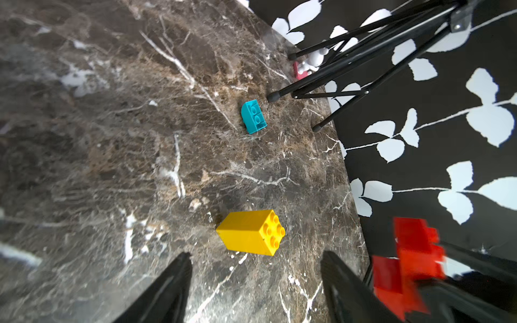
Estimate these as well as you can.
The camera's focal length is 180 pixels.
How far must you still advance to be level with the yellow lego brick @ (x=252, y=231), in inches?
around 2.8 in

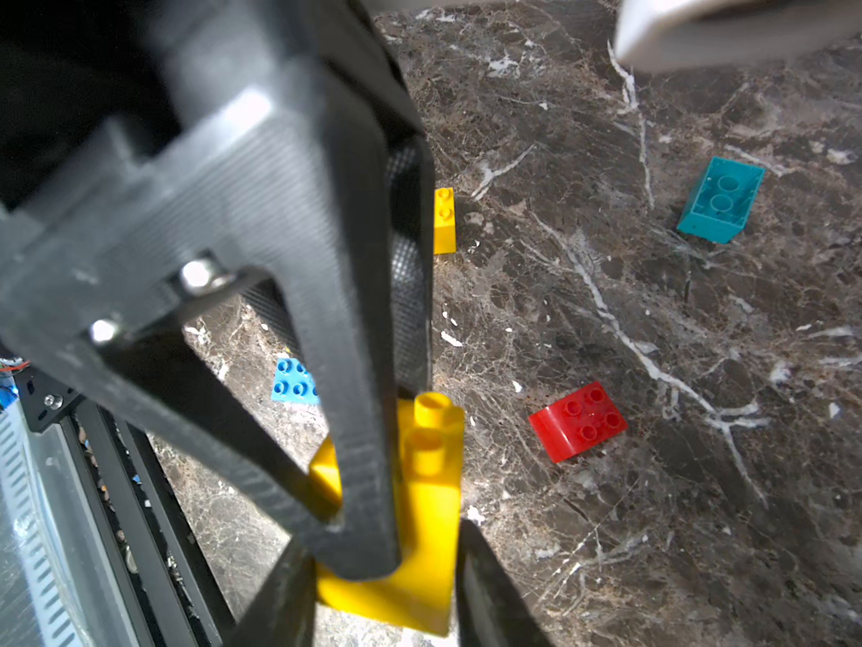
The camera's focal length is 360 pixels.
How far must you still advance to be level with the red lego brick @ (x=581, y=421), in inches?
around 4.9 in

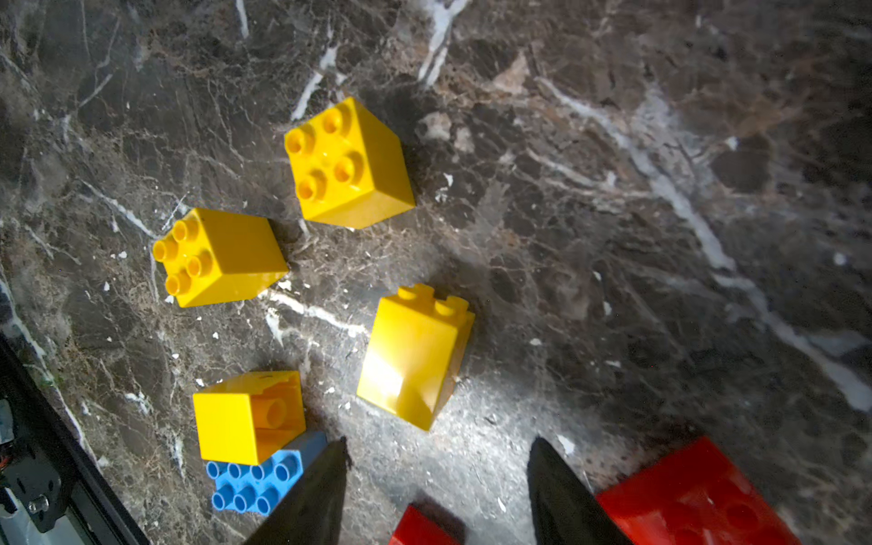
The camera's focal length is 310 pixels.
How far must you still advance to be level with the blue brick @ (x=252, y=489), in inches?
around 1.4 in

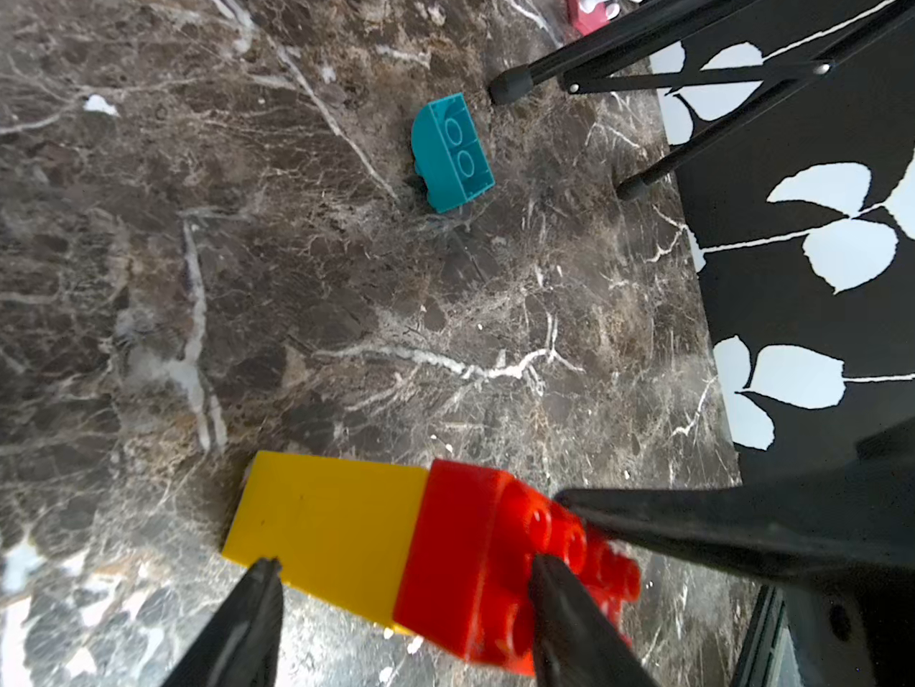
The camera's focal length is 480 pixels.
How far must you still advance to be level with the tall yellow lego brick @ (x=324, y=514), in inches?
around 1.1 in

